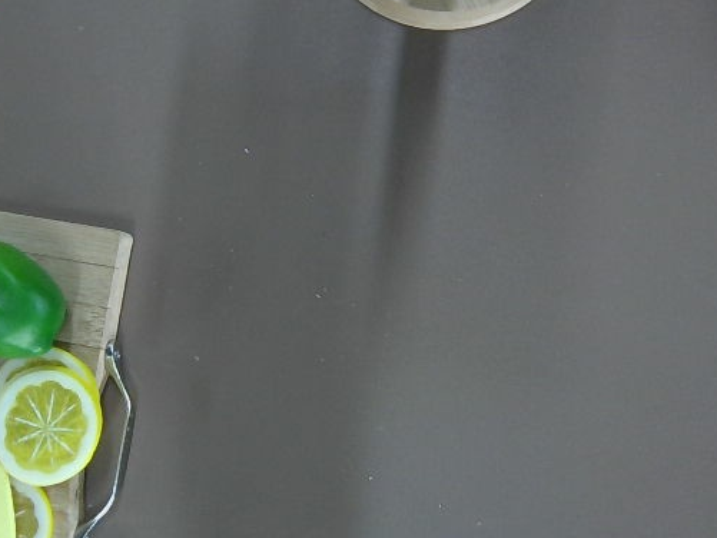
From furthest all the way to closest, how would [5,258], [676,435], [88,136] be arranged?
[88,136] → [676,435] → [5,258]

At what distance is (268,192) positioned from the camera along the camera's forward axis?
0.369m

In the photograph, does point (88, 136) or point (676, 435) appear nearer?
point (676, 435)

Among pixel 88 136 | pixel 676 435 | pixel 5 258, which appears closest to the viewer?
pixel 5 258

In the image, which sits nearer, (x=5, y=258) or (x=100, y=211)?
(x=5, y=258)

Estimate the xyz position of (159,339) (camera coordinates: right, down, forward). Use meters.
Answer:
(-0.111, 0.040, 0.365)

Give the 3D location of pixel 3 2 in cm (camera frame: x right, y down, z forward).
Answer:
(-21.1, -15.9, 38.4)

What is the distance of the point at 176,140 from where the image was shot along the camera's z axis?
1.225ft

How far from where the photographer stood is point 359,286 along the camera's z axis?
364mm

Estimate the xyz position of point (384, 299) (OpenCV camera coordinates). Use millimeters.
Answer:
(14, 17, 363)

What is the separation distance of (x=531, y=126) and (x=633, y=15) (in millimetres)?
83

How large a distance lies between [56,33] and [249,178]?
0.477 ft

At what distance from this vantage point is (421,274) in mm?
363

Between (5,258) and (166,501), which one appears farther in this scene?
(166,501)

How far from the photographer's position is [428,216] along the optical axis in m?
0.366

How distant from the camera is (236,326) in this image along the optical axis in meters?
0.364

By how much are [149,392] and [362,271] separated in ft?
0.448

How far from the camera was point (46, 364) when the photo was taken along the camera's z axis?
0.342 metres

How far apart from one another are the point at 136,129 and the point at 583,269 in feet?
0.855

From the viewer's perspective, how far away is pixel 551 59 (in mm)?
370

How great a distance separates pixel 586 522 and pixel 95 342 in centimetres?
27.6

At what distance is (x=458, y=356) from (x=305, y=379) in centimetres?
8.4

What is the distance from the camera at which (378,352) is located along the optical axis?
0.361m
